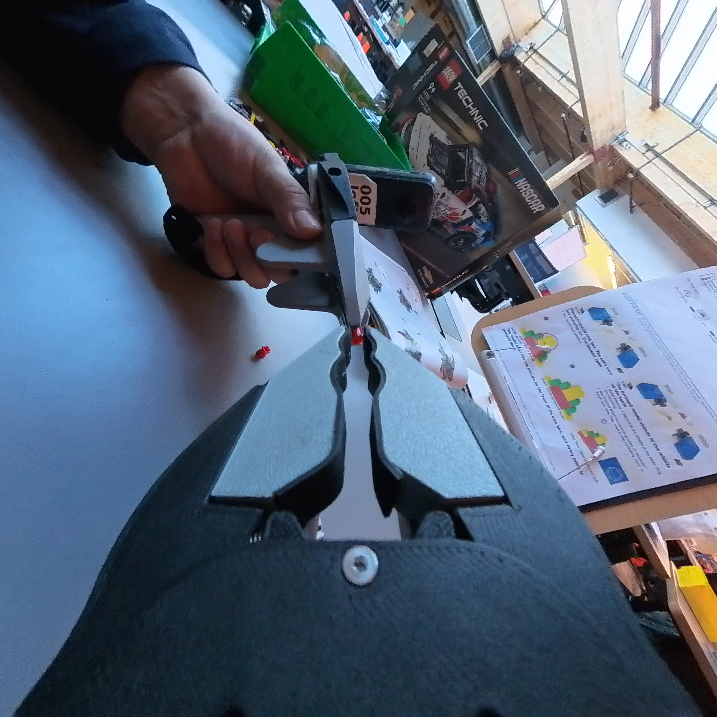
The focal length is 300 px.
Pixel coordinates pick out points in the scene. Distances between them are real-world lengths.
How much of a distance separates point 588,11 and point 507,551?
7.030 metres

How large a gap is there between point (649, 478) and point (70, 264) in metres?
0.627

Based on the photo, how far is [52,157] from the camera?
0.622ft

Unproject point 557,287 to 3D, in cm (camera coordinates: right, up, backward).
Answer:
(233.1, 82.8, -352.0)

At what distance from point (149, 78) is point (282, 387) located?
0.763 ft

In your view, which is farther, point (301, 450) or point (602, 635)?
point (301, 450)

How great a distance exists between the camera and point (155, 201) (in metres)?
0.233

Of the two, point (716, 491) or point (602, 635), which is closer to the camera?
point (602, 635)

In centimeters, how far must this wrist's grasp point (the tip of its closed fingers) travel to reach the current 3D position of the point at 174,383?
11.9

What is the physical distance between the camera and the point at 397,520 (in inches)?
10.58

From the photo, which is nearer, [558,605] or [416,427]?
[558,605]

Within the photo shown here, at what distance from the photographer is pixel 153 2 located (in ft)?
1.173

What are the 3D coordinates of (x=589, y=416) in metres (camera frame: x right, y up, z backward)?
(0.333, -0.084, -0.435)

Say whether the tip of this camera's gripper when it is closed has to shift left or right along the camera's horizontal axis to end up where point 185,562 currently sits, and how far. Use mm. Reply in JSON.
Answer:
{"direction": "left", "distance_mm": 30}

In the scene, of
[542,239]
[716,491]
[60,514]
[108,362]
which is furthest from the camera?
[542,239]

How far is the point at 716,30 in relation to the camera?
4.106m

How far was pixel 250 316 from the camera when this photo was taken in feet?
0.822

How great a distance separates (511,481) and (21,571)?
17.4cm

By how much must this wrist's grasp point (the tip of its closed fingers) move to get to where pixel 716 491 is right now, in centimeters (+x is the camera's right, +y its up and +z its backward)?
(44.9, -18.1, -22.5)

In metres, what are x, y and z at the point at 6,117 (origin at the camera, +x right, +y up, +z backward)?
(-0.211, 0.144, -0.180)

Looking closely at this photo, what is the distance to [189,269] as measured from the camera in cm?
22.7

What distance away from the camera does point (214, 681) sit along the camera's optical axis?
0.126ft

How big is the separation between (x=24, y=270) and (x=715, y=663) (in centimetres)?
202.0

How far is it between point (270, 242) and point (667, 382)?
56.5cm

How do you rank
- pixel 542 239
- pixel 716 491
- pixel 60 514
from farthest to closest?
pixel 542 239 → pixel 716 491 → pixel 60 514

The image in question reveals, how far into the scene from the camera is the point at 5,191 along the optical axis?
0.533 feet

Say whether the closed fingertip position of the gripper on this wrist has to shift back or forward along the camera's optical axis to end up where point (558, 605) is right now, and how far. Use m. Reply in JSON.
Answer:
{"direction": "back", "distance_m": 0.107}
